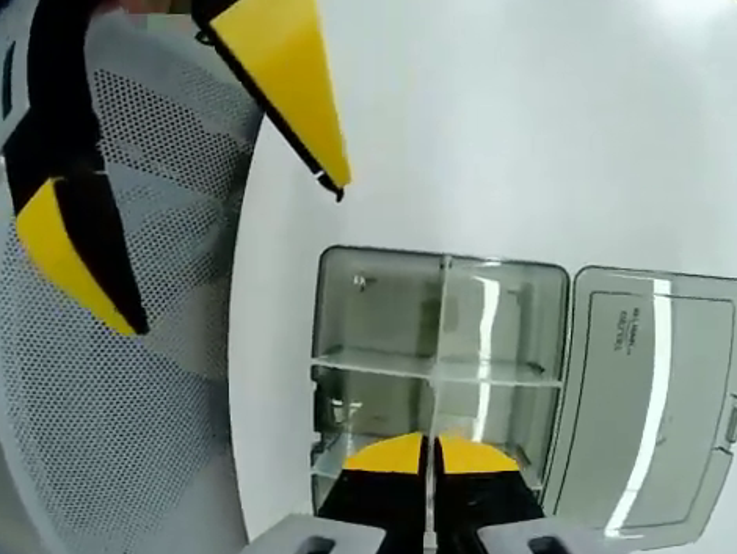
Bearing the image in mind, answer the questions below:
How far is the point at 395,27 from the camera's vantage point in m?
0.212

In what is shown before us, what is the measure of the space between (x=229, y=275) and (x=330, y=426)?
0.142 meters

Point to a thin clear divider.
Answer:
[435,400]

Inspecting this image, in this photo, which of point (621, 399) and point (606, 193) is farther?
point (606, 193)

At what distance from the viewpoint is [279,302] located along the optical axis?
205mm

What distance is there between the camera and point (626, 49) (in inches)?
6.90

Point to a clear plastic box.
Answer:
[361, 317]

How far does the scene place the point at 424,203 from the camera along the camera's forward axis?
19.4cm

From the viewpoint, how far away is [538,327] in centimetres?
15.7

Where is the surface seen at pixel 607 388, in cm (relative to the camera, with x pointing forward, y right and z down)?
(12.7, 11.8, 5.6)

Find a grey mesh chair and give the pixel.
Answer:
[124, 424]

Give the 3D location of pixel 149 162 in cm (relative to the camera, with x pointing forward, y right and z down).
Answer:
(17.7, -15.0, -7.6)

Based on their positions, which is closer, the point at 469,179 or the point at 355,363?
the point at 355,363

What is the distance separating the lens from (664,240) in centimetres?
16.1

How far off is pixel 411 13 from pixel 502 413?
310 millimetres

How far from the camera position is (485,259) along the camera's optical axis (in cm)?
13.9

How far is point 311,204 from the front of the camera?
207 mm

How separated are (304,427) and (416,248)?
133 mm

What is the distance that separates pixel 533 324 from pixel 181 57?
28.6cm

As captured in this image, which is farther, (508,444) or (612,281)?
(508,444)

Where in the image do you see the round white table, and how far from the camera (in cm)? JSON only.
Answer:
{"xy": [595, 94], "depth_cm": 17.9}
